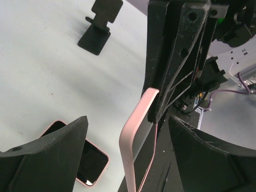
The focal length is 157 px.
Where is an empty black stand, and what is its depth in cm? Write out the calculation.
Pixel: (100, 24)
Opposite edges: (85, 18), (108, 27)
Size in the image = √((108 − 85)² + (27 − 18)²) = 25 px
Actual size ≈ 6.9 cm
Distance = focal length × actual size ÷ size in the image = 157 × 6.9 ÷ 25 = 43.3 cm
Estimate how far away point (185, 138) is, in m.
0.101
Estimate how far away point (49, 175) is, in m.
0.079
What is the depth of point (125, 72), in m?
0.492
